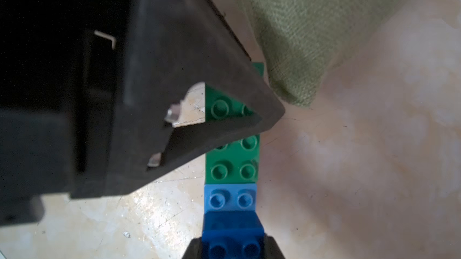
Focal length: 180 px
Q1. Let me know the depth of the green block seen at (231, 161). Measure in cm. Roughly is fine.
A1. 11 cm

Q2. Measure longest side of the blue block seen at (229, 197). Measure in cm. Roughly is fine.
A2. 3 cm

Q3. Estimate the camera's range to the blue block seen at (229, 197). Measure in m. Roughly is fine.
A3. 0.11 m

